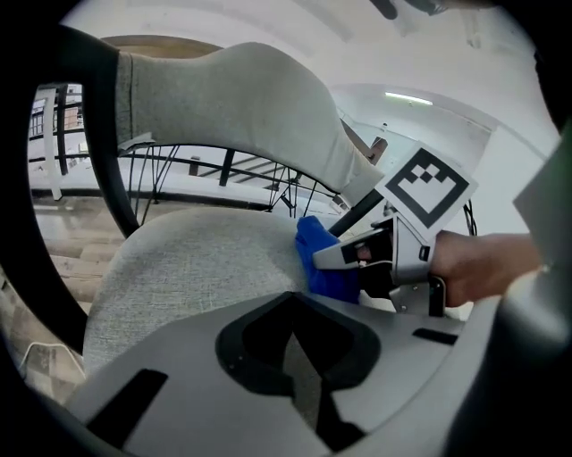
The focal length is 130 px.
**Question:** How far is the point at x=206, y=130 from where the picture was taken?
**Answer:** 7.3 inches

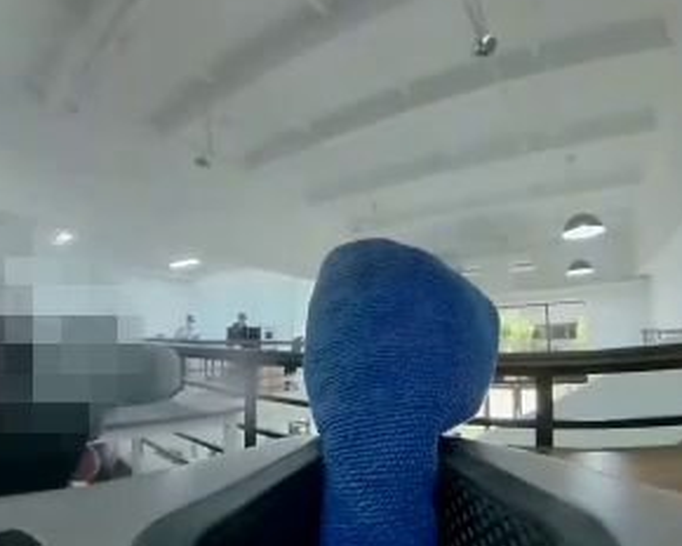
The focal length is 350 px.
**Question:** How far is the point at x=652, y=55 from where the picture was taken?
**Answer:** 91.3 inches

